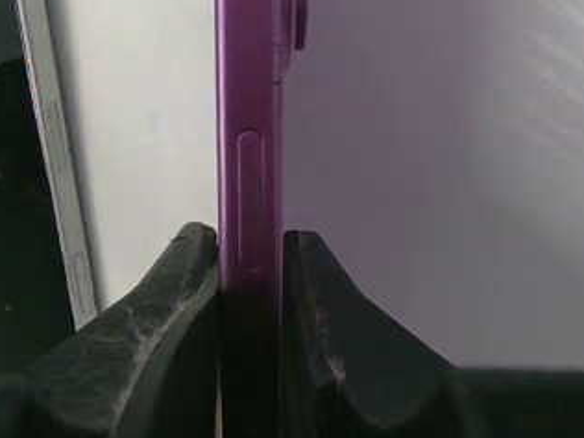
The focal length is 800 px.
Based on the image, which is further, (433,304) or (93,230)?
(93,230)

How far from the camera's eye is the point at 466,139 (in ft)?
0.473

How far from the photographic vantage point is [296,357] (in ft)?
0.327

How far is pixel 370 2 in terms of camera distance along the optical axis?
0.146 m

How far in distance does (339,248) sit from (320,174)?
1.6cm

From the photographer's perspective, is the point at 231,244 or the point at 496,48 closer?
the point at 231,244

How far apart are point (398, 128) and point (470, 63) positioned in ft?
0.063

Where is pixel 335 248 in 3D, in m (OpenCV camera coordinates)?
(0.009, 0.006, 0.169)

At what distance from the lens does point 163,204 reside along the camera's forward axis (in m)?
0.195

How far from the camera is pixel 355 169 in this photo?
6.28 inches

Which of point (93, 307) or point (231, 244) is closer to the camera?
point (231, 244)

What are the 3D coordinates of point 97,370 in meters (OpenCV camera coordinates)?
(-0.019, 0.015, 0.080)

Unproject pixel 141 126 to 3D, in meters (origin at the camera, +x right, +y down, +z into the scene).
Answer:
(-0.037, -0.023, 0.191)

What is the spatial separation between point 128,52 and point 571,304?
0.112 meters

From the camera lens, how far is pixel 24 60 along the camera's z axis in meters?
0.193

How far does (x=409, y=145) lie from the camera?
15.1 cm

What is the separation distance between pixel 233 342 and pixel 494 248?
6.5 cm

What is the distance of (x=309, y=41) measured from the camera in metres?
0.156

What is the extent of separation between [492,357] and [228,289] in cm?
7.6

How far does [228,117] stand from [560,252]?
0.245 feet

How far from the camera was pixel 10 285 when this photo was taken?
23.2 cm

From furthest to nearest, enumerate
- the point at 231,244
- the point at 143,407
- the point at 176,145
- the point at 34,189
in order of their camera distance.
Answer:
the point at 34,189, the point at 176,145, the point at 231,244, the point at 143,407

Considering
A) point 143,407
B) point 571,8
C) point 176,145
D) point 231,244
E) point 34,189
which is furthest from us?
point 34,189
